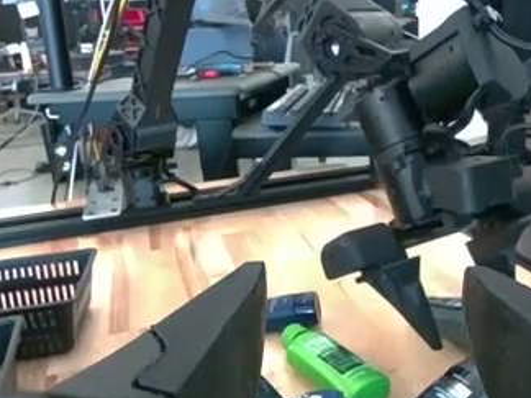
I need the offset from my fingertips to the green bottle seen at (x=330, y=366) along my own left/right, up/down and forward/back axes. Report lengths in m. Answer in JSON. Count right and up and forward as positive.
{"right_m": -0.002, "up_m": -0.186, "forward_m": 0.213}
